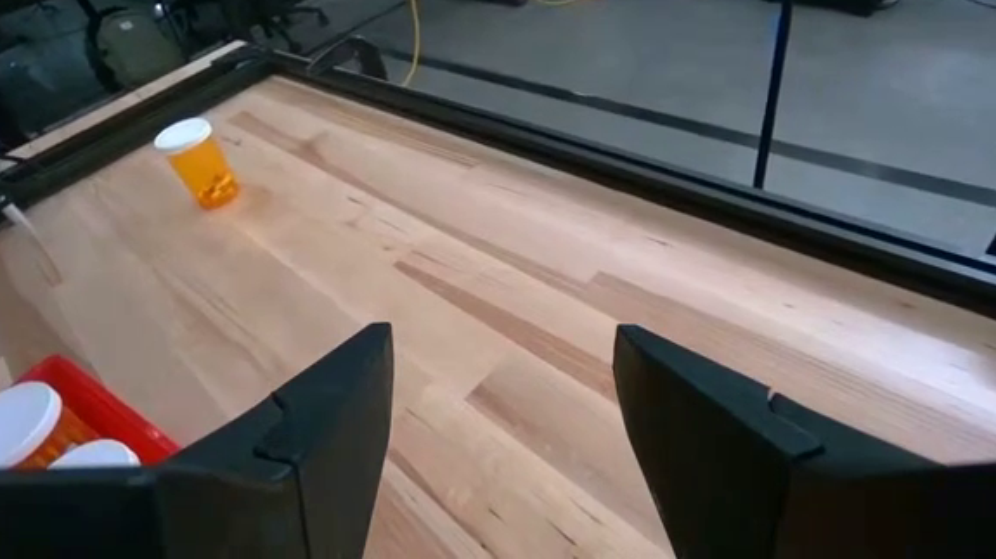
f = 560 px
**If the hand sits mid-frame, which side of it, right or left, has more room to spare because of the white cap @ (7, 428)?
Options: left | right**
right

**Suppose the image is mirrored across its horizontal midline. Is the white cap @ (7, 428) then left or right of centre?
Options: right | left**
left

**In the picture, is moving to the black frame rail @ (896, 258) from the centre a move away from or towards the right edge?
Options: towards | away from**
towards

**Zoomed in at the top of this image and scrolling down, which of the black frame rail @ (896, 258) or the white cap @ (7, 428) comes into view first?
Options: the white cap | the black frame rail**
the black frame rail

